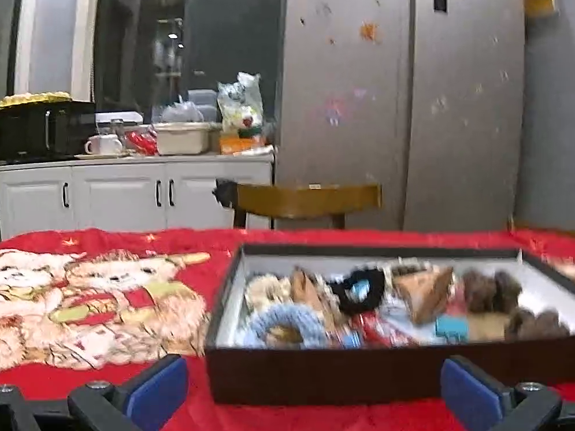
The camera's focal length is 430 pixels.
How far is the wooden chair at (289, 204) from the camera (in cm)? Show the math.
Real size ≈ 44.7 cm
Opposite edges: (220, 203), (380, 207)
Size in the image = √((380 - 220)² + (207 - 203)²) = 160 px
Distance = focal length × real size / size in the image = 430 × 44.7 / 160 = 120.1 cm
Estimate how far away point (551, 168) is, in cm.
143.2
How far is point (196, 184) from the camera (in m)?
1.789
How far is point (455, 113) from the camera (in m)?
1.457
